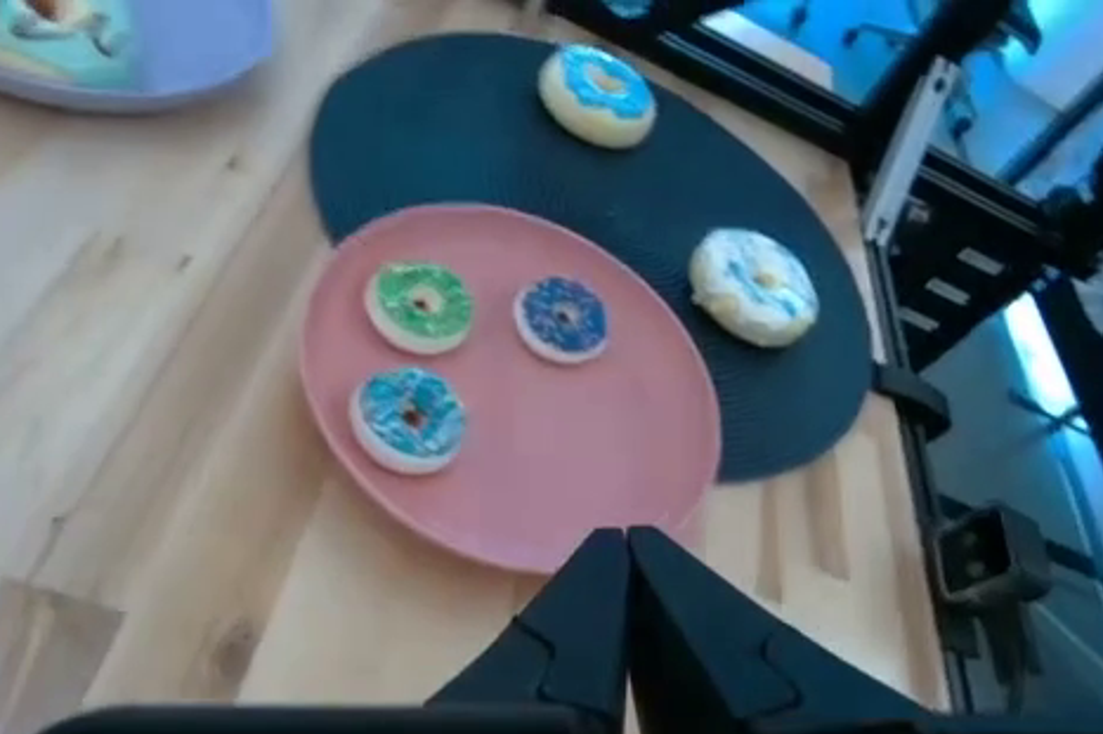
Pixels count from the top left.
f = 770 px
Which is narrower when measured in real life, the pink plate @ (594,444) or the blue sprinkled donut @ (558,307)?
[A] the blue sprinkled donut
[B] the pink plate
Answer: A
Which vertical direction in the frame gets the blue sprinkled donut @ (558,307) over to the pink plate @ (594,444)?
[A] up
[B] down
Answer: B
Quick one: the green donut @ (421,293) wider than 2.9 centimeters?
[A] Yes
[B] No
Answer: A
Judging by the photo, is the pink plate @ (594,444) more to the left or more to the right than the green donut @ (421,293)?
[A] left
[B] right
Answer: B
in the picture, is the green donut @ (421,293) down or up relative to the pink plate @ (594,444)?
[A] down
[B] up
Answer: B
